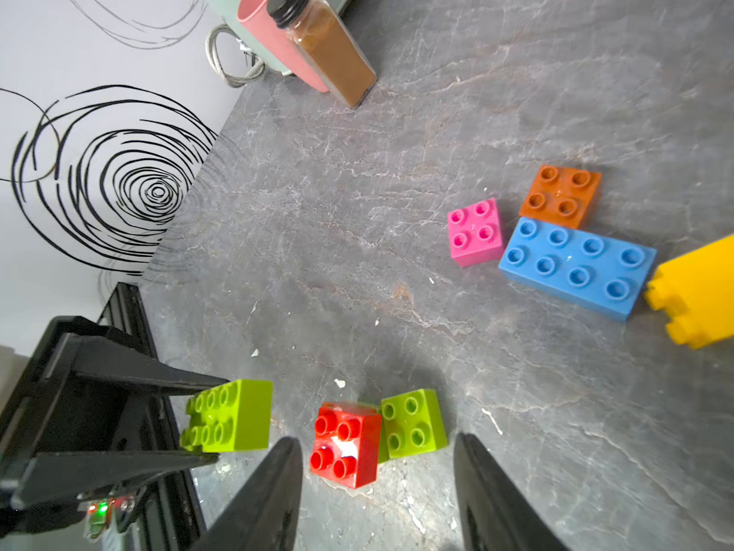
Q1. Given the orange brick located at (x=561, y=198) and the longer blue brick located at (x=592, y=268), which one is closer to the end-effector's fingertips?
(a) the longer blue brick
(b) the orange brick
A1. a

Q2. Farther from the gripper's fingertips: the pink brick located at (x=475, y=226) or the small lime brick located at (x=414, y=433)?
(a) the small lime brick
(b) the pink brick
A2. b

